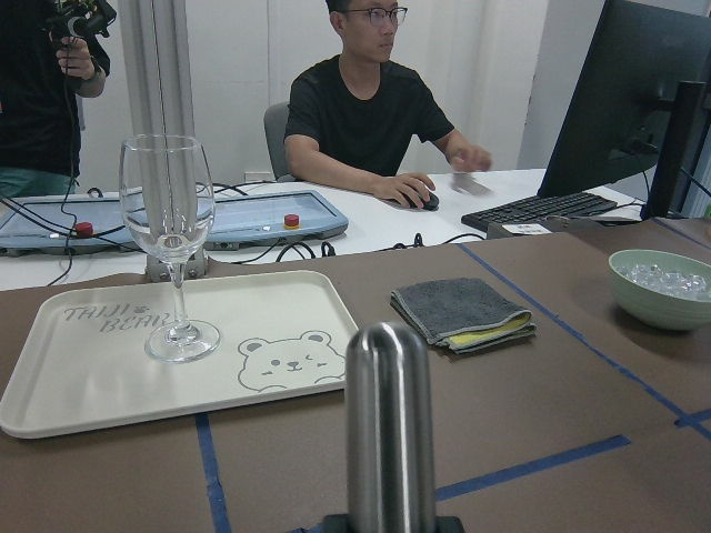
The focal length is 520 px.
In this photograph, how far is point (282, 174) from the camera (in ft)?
4.673

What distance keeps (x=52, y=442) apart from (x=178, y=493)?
0.136 metres

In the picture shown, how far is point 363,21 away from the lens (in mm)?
1200

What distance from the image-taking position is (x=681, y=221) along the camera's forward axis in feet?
3.519

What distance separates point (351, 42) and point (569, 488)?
1111 millimetres

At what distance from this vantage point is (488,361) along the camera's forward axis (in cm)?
59.5

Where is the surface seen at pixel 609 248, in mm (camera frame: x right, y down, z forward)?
(464, -39, 946)

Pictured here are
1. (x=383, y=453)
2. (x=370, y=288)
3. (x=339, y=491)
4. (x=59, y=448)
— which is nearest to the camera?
(x=383, y=453)

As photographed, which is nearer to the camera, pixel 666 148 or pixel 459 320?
pixel 459 320

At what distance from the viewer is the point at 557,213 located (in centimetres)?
115.0

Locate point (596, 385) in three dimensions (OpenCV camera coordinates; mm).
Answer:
(262, 127, 563)

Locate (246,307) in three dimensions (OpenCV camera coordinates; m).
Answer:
(-0.142, 0.048, 0.668)

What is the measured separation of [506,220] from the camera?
3.596 feet

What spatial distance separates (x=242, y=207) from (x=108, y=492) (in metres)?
0.791

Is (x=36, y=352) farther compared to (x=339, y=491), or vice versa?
(x=36, y=352)

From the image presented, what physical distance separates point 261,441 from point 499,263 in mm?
522

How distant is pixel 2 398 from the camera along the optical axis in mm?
498

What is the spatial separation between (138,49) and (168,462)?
15.86 inches

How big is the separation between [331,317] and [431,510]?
1.746ft

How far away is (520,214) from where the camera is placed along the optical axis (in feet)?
3.702

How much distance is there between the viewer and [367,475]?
123 millimetres

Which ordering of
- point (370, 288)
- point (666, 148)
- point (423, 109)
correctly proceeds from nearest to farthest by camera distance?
1. point (370, 288)
2. point (666, 148)
3. point (423, 109)

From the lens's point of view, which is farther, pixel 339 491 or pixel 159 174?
pixel 159 174
